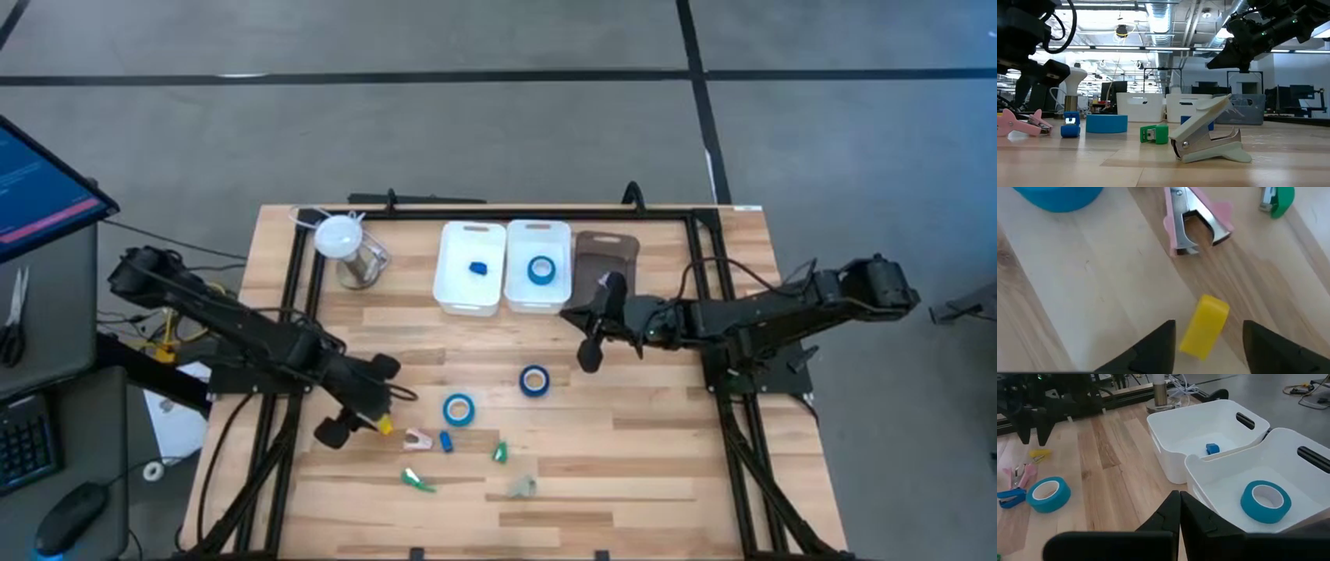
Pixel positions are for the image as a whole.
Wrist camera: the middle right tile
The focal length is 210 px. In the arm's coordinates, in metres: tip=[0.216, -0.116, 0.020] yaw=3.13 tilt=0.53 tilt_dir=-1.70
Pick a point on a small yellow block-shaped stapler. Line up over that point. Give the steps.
Small yellow block-shaped stapler: at (1204, 326)
Going straight down, the gripper lands at: (1206, 329)
Gap right in the picture: about -0.002 m
Gap up in the picture: about 0.001 m
Picture right, in the arm's axes = (cos(yaw), sin(yaw)) = (cos(3.13), sin(3.13)) = (-1.000, 0.012)
Picture up, in the arm's axes = (-sin(yaw), cos(yaw)) = (-0.012, -1.000)
Move = gap right * picture right + gap up * picture up = -0.002 * (-1.000, 0.012) + 0.001 * (-0.012, -1.000) = (0.002, -0.001) m
Goal = tip + move = (0.216, -0.116) + (0.002, -0.001) = (0.218, -0.117) m
Length of the move = sqrt(0.002^2 + (-0.001)^2) = 0.002 m
Already lined up (within 0.02 m)? 0.002 < 0.02, so yes
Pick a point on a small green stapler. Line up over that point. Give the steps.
Small green stapler: at (1277, 191)
Going straight down, the gripper lands at: (1206, 329)
Gap right in the picture: about 0.051 m
Gap up in the picture: about 0.094 m
Picture right, in the arm's axes = (cos(yaw), sin(yaw)) = (cos(3.13), sin(3.13)) = (-1.000, 0.012)
Picture up, in the arm's axes = (-sin(yaw), cos(yaw)) = (-0.012, -1.000)
Move = gap right * picture right + gap up * picture up = 0.051 * (-1.000, 0.012) + 0.094 * (-0.012, -1.000) = (-0.052, -0.093) m
Goal = tip + move = (0.216, -0.116) + (-0.052, -0.093) = (0.164, -0.209) m
Length of the move = sqrt((-0.052)^2 + (-0.093)^2) = 0.107 m
Already lined up (within 0.02 m)? 0.107 >= 0.02, so no
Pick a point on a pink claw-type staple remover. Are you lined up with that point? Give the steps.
Pink claw-type staple remover: at (1179, 210)
Going straight down, the gripper lands at: (1206, 329)
Gap right in the picture: about -0.017 m
Gap up in the picture: about 0.077 m
Picture right, in the arm's axes = (cos(yaw), sin(yaw)) = (cos(3.13), sin(3.13)) = (-1.000, 0.012)
Picture up, in the arm's axes = (-sin(yaw), cos(yaw)) = (-0.012, -1.000)
Move = gap right * picture right + gap up * picture up = -0.017 * (-1.000, 0.012) + 0.077 * (-0.012, -1.000) = (0.016, -0.077) m
Goal = tip + move = (0.216, -0.116) + (0.016, -0.077) = (0.232, -0.193) m
Length of the move = sqrt(0.016^2 + (-0.077)^2) = 0.079 m
Lined up (within 0.02 m)? 0.079 >= 0.02, so no
